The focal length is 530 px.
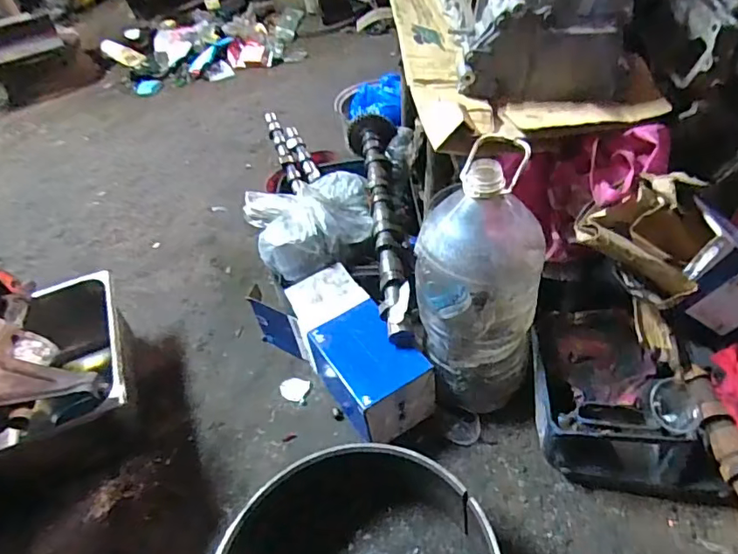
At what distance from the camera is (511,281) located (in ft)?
2.152

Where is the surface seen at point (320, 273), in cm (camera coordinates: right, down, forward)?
(-8.0, -0.7, 91.7)

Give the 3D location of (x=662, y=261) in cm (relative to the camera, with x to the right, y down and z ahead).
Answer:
(37.4, -1.9, 65.7)

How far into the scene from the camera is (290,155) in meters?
1.198

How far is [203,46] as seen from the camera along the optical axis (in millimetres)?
2037

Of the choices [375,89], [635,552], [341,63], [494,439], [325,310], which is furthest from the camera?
[341,63]

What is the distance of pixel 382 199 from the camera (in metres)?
1.014

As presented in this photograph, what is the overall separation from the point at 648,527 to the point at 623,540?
4.0 centimetres

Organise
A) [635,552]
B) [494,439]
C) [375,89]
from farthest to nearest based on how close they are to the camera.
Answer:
[375,89] > [494,439] > [635,552]

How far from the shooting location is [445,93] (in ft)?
2.384

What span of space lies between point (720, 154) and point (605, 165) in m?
0.198

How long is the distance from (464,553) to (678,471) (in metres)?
0.299

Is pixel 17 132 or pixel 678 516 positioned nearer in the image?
pixel 678 516

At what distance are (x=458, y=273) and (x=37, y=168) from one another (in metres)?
1.514

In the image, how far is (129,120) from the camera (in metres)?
1.787

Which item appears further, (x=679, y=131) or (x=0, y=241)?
(x=0, y=241)

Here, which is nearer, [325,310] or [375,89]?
[325,310]

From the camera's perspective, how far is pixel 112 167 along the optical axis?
1579 mm

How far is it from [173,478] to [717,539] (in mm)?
797

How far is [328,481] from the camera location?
30.27 inches

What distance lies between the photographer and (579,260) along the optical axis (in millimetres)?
811

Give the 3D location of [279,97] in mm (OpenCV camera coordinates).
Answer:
(-279, -569, 1719)

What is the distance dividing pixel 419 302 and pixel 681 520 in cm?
45.8
